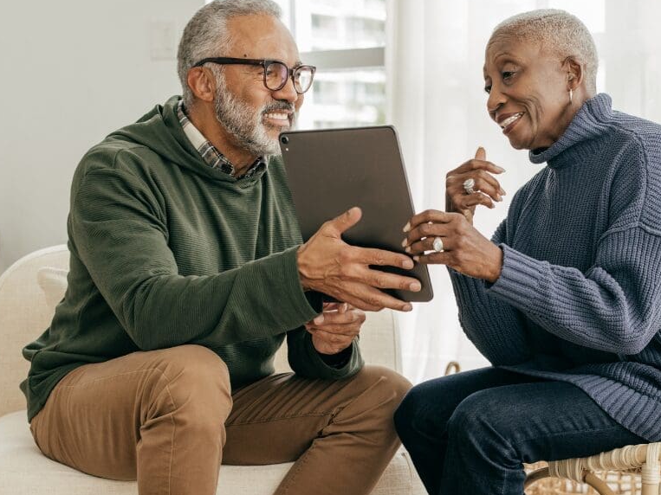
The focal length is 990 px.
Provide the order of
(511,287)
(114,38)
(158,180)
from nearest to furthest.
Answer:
(511,287), (158,180), (114,38)

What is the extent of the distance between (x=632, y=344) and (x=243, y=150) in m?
0.81

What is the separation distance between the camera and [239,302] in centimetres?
147

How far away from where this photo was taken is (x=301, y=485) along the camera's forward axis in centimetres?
164

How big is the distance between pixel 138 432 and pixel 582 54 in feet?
3.18

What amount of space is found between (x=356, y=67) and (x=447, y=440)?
7.55 ft

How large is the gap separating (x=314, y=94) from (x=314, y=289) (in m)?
2.49

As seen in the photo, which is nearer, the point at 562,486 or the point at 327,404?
the point at 327,404

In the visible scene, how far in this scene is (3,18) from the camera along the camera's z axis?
375 cm

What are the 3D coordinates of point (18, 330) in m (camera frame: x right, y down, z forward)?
(-0.63, 0.17, 2.05)

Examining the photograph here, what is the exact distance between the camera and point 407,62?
3262 millimetres

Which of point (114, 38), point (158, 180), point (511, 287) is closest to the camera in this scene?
point (511, 287)

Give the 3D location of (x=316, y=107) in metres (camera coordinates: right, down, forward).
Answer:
(-0.05, -0.55, 3.88)

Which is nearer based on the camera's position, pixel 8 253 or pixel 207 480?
pixel 207 480

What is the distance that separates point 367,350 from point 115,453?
68cm

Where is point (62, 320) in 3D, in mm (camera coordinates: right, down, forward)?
(-467, 128, 1760)

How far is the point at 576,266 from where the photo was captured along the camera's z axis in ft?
5.36

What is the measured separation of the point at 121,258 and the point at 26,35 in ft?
8.06

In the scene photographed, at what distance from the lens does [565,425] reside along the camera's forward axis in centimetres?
150

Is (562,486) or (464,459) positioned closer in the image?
(464,459)

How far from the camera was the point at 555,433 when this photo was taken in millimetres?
1494

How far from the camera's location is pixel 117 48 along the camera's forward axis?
3.70 metres

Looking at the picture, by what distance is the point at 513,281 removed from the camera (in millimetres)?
1430
